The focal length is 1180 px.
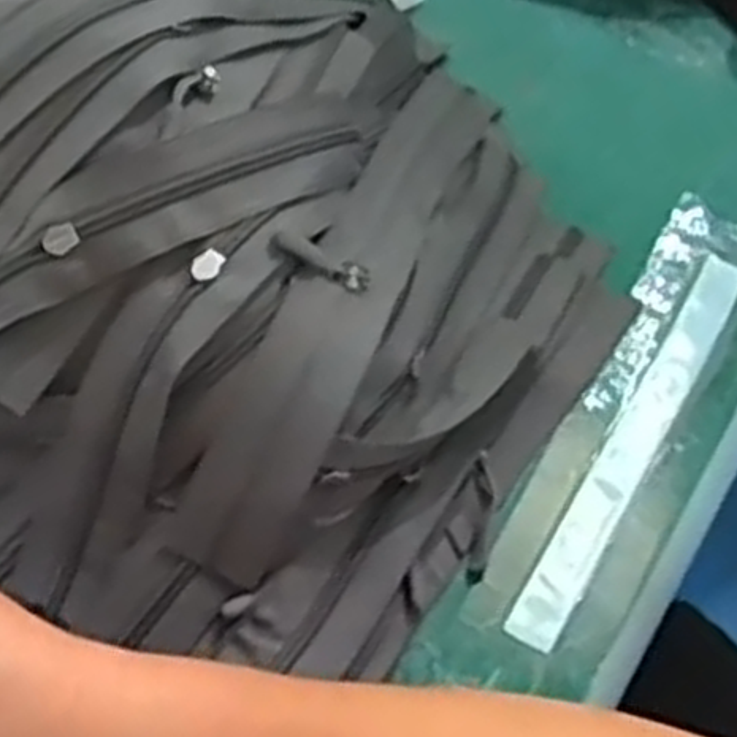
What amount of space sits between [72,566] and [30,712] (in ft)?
0.333

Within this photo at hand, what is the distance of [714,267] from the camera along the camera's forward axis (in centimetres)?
56.1

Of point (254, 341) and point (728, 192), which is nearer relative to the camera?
point (254, 341)

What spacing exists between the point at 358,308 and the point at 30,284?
12.5cm

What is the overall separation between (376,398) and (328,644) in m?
0.095

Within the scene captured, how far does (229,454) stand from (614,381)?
0.181m

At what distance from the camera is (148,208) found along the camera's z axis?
42.7 cm

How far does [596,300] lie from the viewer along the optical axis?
1.793ft

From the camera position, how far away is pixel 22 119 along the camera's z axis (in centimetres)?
43.4

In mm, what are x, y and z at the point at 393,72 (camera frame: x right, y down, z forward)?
(12, -142, 559)

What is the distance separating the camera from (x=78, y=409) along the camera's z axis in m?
0.436

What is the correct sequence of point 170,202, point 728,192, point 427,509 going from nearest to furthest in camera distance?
1. point 170,202
2. point 427,509
3. point 728,192

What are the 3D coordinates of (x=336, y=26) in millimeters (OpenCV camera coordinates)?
(-15, -156, 529)

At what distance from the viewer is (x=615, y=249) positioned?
57.0 cm

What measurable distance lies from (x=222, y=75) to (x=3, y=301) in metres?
0.126

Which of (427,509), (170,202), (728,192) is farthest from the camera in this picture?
(728,192)

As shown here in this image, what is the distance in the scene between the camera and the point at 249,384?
43.1 centimetres

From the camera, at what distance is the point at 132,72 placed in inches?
17.15

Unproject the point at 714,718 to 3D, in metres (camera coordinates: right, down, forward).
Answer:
(0.172, 0.175, 0.626)

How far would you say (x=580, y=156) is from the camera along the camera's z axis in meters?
0.605

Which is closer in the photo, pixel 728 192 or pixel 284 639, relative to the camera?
pixel 284 639

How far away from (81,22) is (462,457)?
0.230m
